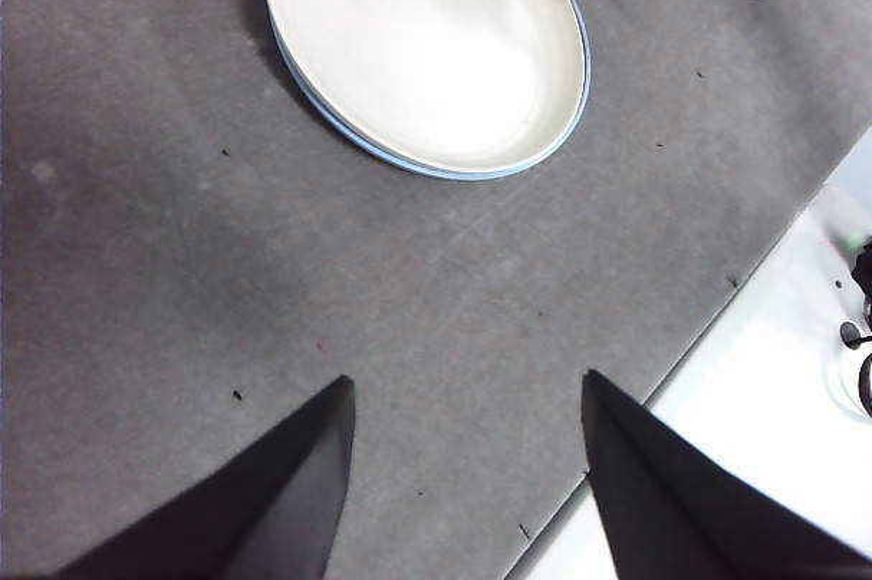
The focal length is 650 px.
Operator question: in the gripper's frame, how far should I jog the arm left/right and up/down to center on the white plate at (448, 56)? 1.5 cm to the left / 3.4 cm up
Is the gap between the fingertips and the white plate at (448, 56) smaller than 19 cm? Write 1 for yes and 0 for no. 0
